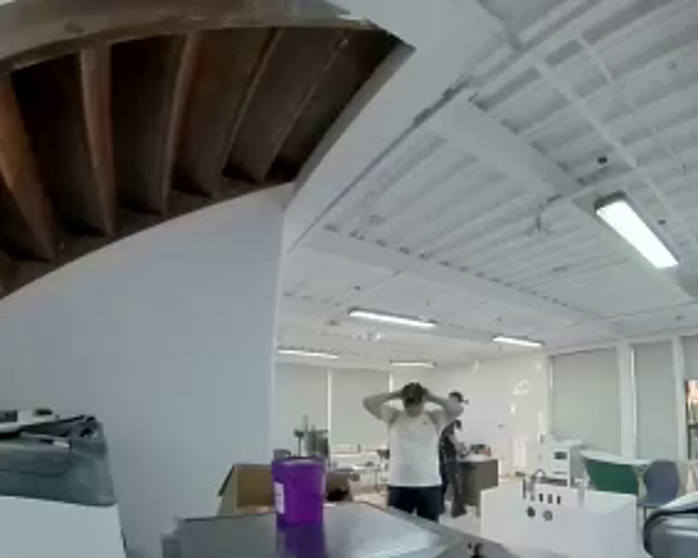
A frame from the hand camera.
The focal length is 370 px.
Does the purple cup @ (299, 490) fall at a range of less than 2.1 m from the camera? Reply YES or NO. YES
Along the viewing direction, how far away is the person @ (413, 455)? 2.54 m
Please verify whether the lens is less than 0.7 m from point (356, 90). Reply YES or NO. NO
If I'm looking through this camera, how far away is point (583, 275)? 3.35 m
